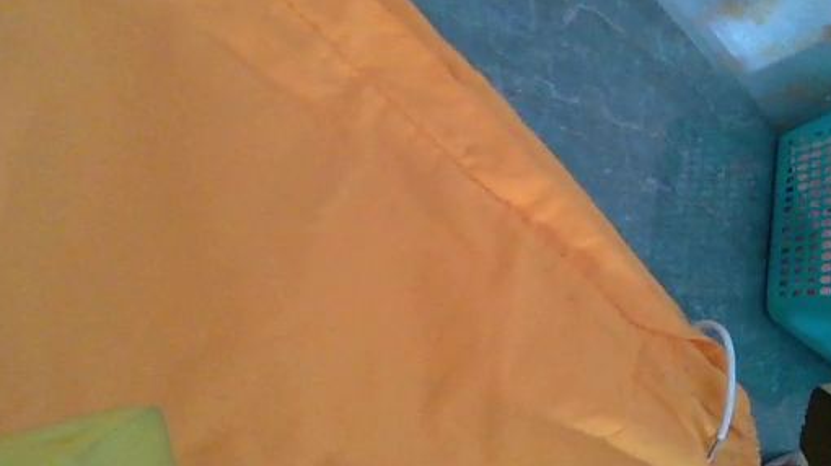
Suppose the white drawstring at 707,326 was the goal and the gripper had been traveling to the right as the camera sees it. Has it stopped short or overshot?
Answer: stopped short
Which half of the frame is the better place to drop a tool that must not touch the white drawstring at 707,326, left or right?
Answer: left
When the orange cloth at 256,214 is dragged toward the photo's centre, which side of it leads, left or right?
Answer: right
